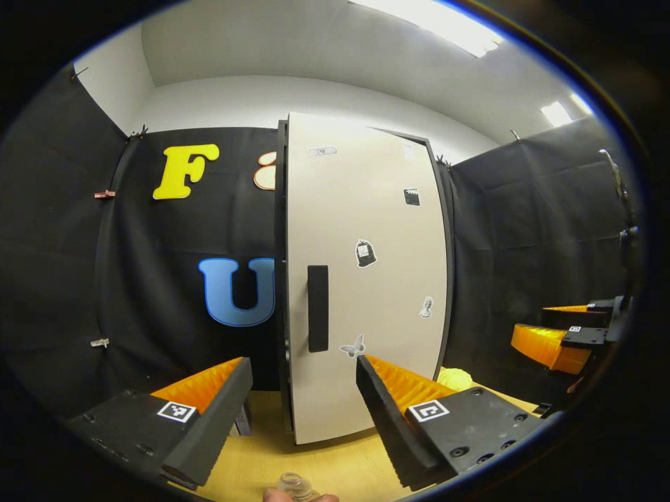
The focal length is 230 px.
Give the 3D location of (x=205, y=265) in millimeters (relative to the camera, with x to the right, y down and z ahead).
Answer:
(-486, 64, 739)

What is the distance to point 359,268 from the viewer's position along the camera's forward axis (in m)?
0.363

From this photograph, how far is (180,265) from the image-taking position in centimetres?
70.9

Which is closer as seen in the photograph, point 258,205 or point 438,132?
point 258,205

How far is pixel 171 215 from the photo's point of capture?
0.715 metres

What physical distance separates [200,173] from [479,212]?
132.0 cm

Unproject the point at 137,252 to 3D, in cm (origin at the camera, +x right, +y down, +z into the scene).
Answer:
(-78.8, 0.1, 64.2)

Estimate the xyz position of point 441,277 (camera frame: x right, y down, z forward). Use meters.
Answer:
(0.227, 0.061, 0.433)

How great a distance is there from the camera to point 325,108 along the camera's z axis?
3.330 ft

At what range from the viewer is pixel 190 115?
0.790m

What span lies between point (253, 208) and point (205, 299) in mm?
455

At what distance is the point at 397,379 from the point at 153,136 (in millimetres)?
1329

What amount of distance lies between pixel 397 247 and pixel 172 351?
0.935 meters

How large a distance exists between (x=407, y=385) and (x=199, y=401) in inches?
4.37

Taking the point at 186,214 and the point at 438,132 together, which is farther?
the point at 438,132

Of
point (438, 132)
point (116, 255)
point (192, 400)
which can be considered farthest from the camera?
point (438, 132)

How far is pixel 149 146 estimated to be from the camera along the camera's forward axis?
69.0cm

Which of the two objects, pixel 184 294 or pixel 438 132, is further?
pixel 438 132

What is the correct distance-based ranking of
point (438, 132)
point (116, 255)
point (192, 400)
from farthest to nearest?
1. point (438, 132)
2. point (116, 255)
3. point (192, 400)

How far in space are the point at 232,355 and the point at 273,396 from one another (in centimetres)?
26.2

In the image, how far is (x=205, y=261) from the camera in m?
0.742

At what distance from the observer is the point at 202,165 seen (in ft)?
2.566

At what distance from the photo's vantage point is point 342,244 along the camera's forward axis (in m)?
0.357
